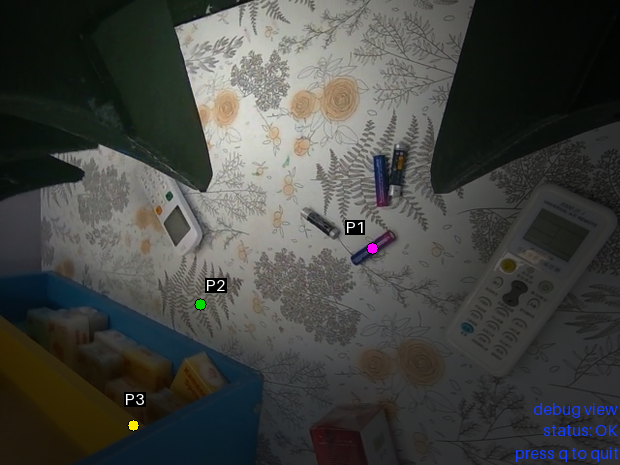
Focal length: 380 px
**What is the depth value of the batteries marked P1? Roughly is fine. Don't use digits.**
Thirty-two centimetres.

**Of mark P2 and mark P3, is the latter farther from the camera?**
No.

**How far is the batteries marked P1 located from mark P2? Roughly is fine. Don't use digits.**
Twenty-five centimetres.

